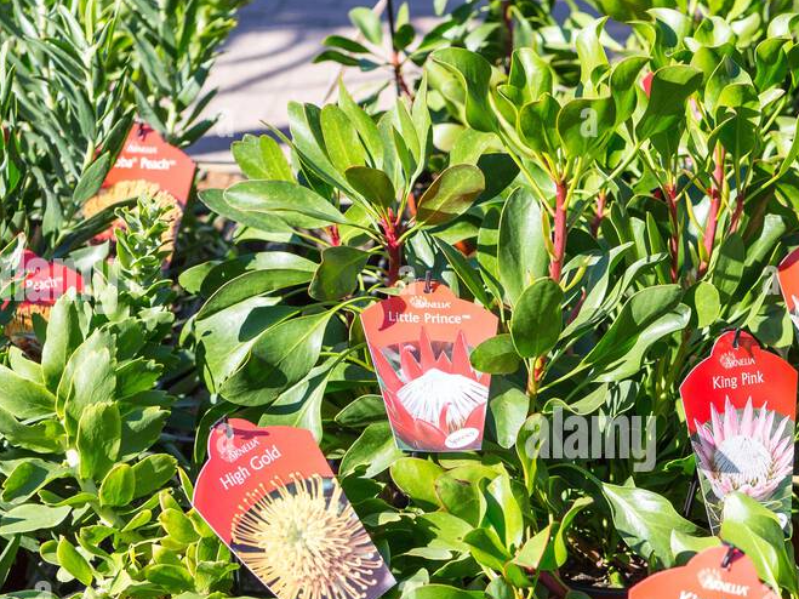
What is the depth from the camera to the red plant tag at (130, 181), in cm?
185.0
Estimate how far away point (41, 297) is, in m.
1.593
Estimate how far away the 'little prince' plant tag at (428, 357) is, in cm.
128.7
